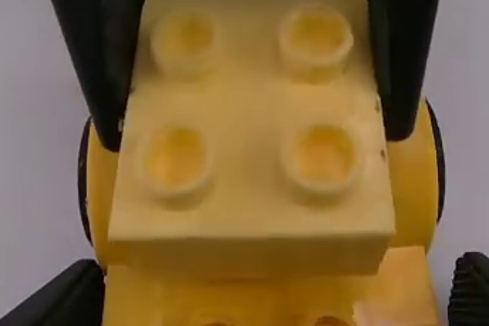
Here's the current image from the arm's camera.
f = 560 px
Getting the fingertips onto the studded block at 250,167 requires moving 0 centimetres to the left, 3 centimetres up and 1 centimetre back.
